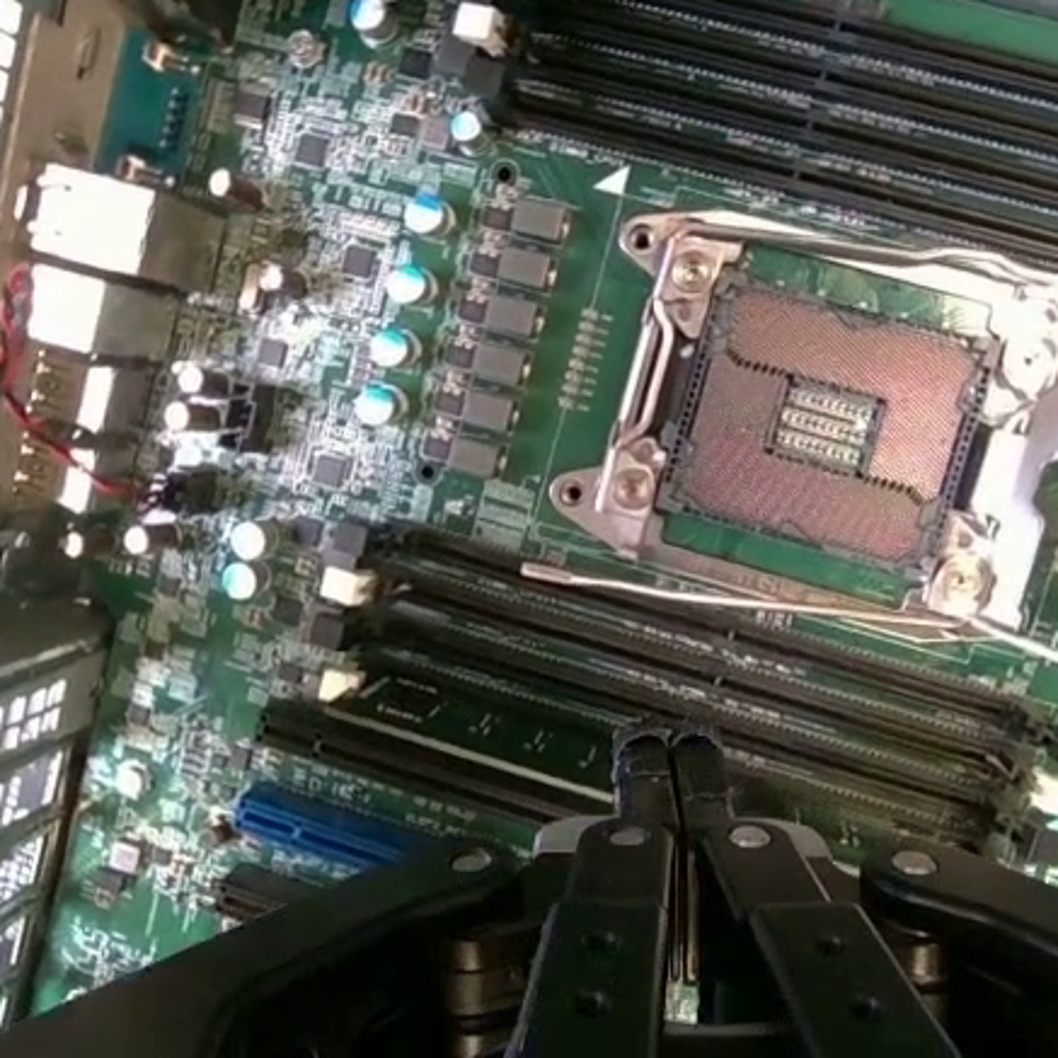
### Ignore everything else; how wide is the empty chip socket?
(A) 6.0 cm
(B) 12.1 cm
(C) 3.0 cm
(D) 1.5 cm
(A) 6.0 cm

